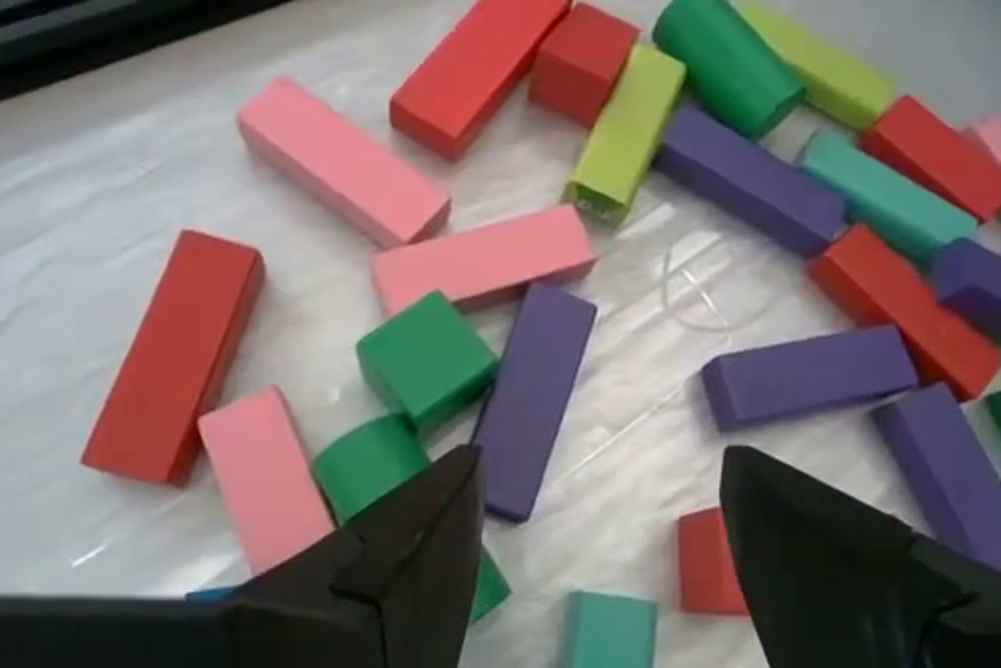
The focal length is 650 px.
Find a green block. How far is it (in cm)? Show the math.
Location: (602, 189)
Edges: (598, 120), (656, 147)
Size in the image = √((656 - 598)² + (147 - 120)²) = 64 px
True size ≈ 2.4 cm
Distance = focal length · true size / size in the image = 650 · 2.4 / 64 = 24.4 cm
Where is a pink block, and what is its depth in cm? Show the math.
Location: (344, 167)
Edges: (253, 100), (432, 231)
Size in the image = √((432 - 253)² + (231 - 100)²) = 222 px
True size ≈ 7.6 cm
Distance = focal length · true size / size in the image = 650 · 7.6 / 222 = 22.3 cm
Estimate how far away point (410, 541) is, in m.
0.071
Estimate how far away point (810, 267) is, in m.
0.254
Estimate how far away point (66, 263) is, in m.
0.208
